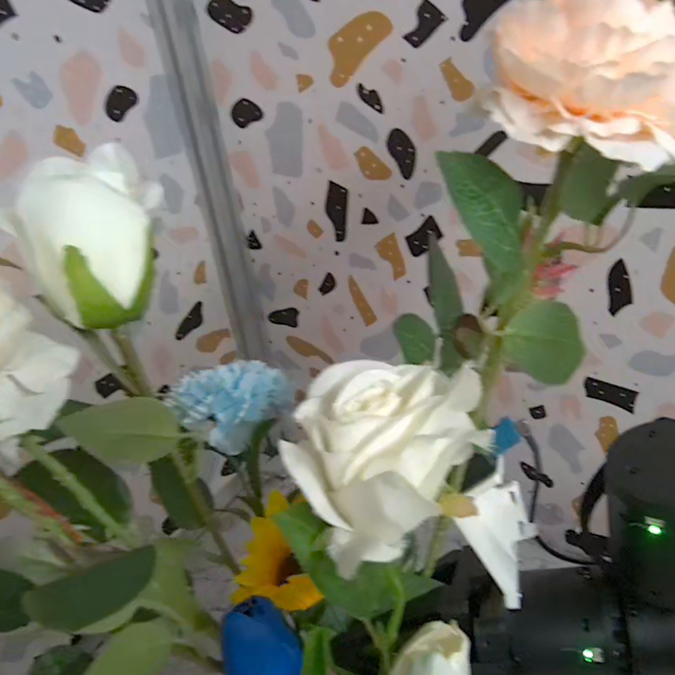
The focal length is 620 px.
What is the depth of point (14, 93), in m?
0.498
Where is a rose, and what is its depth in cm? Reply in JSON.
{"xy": [385, 420], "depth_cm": 21.6}
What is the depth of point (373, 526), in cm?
21.5
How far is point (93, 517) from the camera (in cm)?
25.0
